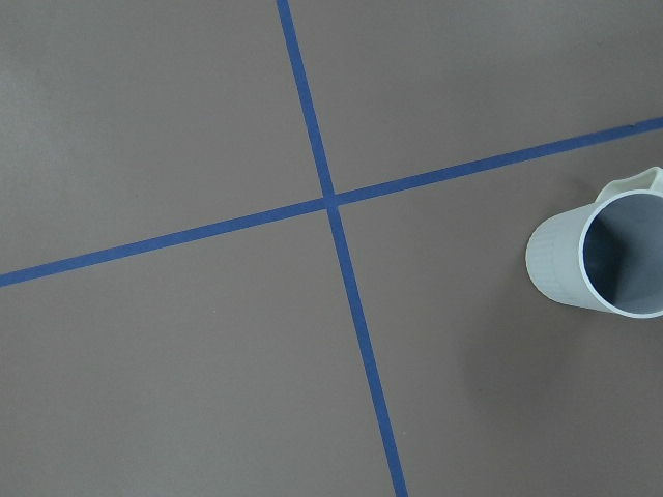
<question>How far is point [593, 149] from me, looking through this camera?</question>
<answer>16.1 inches.</answer>
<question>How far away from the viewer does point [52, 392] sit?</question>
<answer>15.6 inches.</answer>
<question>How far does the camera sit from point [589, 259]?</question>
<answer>15.7 inches.</answer>
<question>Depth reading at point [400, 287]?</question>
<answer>15.9 inches.</answer>
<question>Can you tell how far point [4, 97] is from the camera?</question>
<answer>16.1 inches.</answer>
